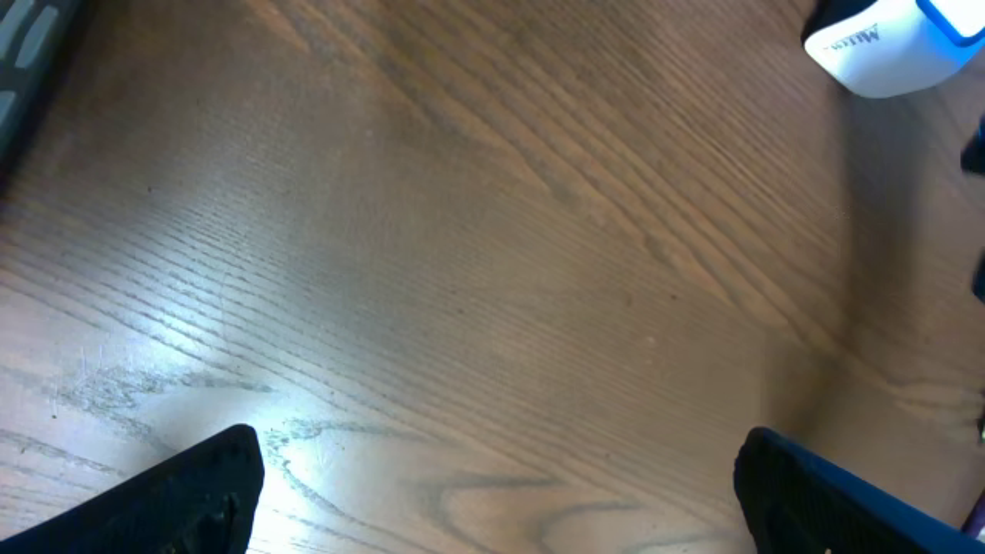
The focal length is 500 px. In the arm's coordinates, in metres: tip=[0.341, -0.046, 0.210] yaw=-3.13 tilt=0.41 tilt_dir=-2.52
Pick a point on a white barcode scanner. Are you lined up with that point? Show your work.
White barcode scanner: pixel (890, 45)
Spot straight below the gripper: (369, 257)
Error right in the image ≈ 0.328 m
Error up in the image ≈ 0.133 m
Image right, in the arm's axes = (cos(yaw), sin(yaw)) = (cos(-3.13), sin(-3.13)) = (-1.000, -0.012)
Image up, in the arm's axes = (-sin(yaw), cos(yaw)) = (0.012, -1.000)
Move = error right * image right + error up * image up = 0.328 * (-1.000, -0.012) + 0.133 * (0.012, -1.000) = (-0.326, -0.137) m
Goal = tip + move = (0.341, -0.046) + (-0.326, -0.137) = (0.015, -0.183) m
Distance to move = sqrt((-0.326)^2 + (-0.137)^2) = 0.354 m
Lined up (within 0.02 m)? 0.354 >= 0.02, so no
